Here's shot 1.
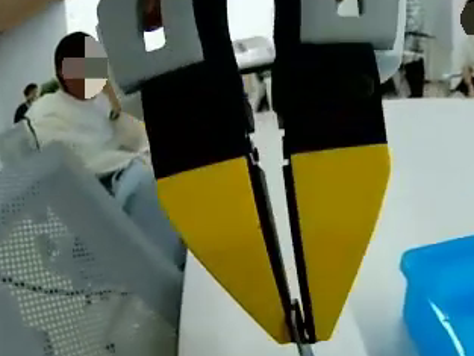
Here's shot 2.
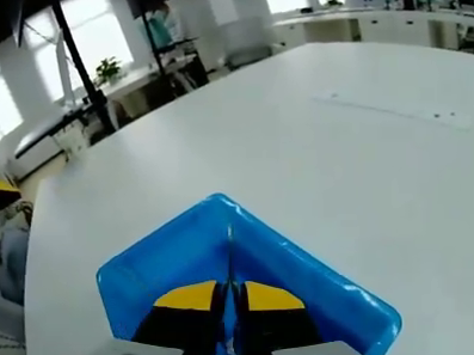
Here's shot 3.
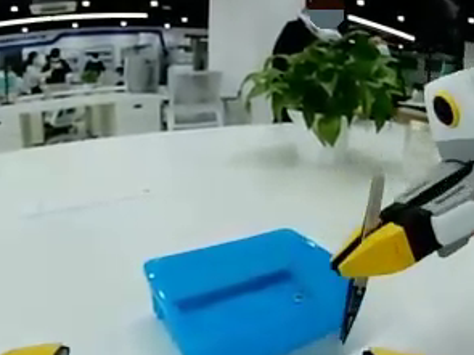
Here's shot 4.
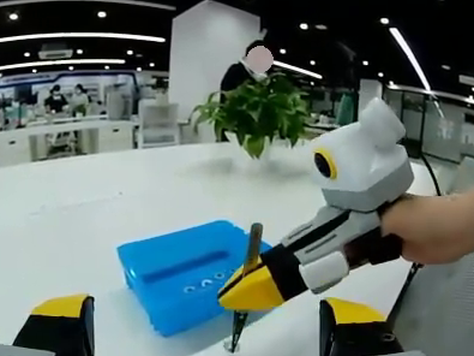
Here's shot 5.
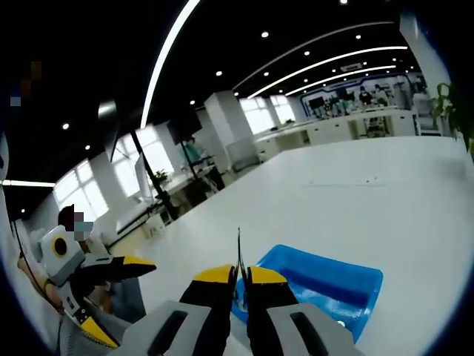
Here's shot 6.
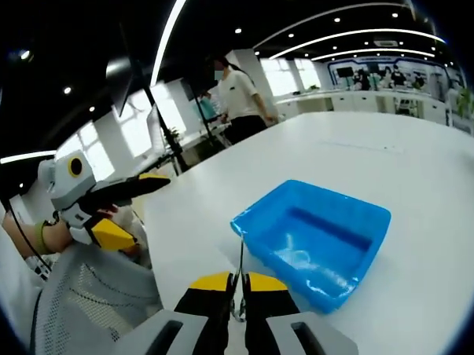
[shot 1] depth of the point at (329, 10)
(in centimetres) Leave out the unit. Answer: 5.9
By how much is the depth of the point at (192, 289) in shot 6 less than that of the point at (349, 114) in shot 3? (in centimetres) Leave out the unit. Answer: 66.8
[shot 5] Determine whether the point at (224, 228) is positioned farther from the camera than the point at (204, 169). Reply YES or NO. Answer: NO
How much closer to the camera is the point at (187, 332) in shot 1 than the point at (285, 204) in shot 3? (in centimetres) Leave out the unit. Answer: 36.8
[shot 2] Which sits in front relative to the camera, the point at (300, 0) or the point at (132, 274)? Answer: point at (132, 274)
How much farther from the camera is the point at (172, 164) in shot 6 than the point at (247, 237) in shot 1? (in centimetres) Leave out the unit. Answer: 56.5
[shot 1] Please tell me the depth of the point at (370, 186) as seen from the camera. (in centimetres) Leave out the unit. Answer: 5.9
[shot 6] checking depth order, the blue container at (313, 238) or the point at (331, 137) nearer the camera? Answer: blue container at (313, 238)
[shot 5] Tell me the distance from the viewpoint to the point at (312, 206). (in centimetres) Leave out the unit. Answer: 36.6
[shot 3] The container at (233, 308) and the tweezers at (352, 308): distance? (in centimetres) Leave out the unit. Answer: 13.2
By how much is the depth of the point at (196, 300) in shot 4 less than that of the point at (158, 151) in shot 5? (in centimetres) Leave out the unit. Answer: 363.5
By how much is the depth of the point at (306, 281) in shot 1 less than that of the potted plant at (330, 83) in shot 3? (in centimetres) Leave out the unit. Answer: 62.6
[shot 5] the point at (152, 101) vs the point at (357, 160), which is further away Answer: point at (152, 101)
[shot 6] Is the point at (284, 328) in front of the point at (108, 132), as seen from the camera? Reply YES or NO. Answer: YES
